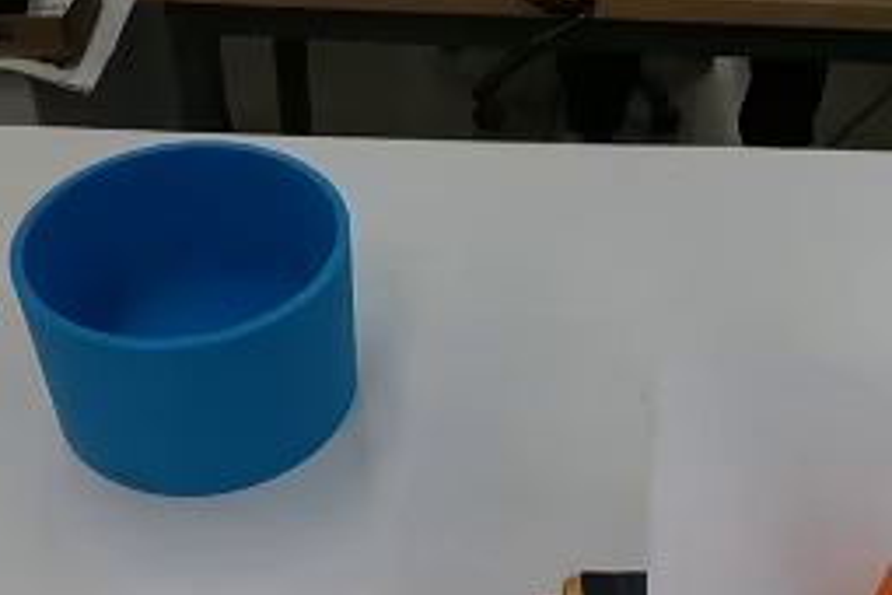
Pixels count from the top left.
If the round blue bowl at (183, 271) were pushed directly away from the centre of the photo, which way would it move in the image, left or right?
left
Between the cardboard box at (8, 36) and the image centre, which has the smaller pixel x-coordinate, the centre or the object?
the object
With 12 o'clock as straight ahead, which is closer to the direction of the cardboard box at (8, 36) for a viewer in front of the camera looking back at it: 3 o'clock or 9 o'clock?
3 o'clock
